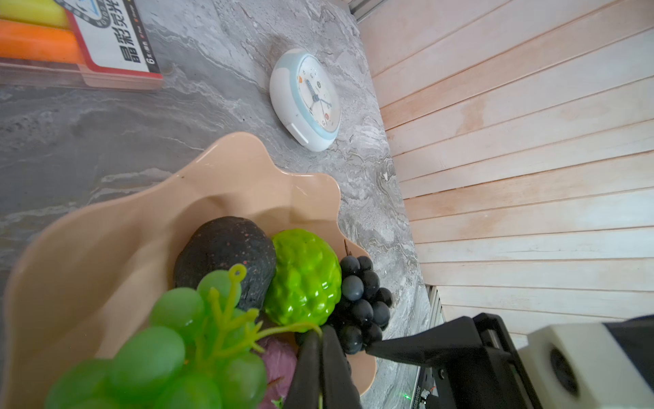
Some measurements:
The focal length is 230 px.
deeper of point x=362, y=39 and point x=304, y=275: Point x=362, y=39.
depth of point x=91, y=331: 11.0cm.
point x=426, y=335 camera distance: 16.9cm.
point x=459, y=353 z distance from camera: 17.2cm.
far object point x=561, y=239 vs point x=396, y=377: Point x=561, y=239.
